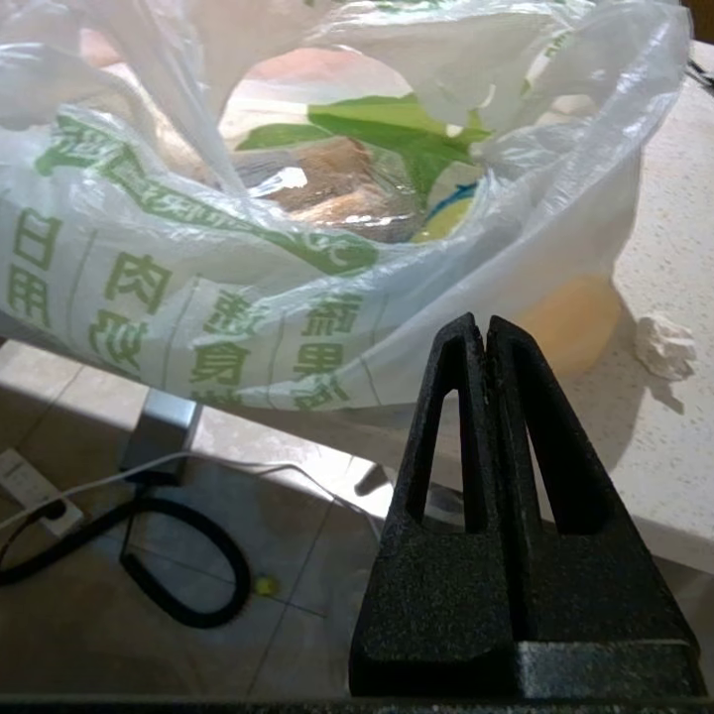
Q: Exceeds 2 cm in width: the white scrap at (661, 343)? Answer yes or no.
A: Yes.
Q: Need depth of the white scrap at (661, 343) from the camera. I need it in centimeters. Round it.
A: 42 cm.
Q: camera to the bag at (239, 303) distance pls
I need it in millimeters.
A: 314 mm.
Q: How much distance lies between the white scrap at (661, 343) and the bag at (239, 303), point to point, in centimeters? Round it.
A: 27 cm.
